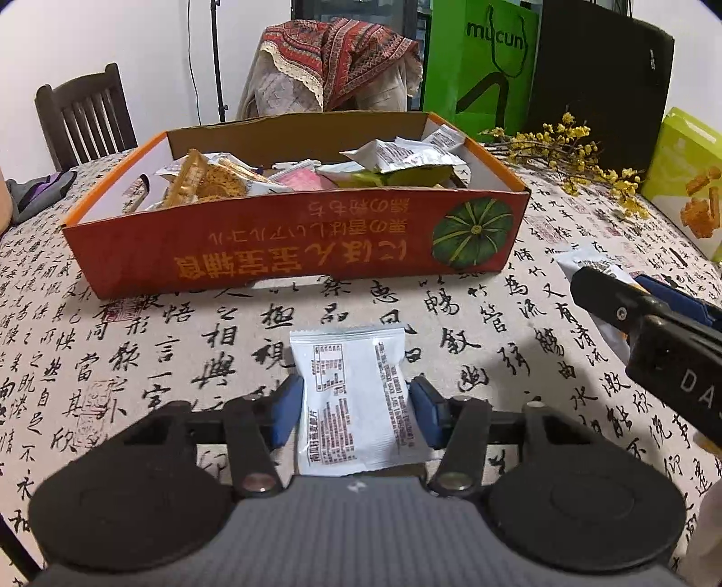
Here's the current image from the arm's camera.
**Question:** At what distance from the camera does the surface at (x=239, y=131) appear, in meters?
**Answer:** Roughly 0.340 meters.

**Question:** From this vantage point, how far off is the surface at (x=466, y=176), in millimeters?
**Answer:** Roughly 296 millimeters.

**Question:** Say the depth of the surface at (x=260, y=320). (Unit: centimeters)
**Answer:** Roughly 20.4 centimeters.

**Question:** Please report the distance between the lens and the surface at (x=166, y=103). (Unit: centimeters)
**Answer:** Roughly 118.7 centimeters.

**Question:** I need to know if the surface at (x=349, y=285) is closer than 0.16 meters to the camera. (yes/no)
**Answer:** No.

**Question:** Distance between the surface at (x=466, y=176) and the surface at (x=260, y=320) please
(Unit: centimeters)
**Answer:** Roughly 23.0 centimeters.

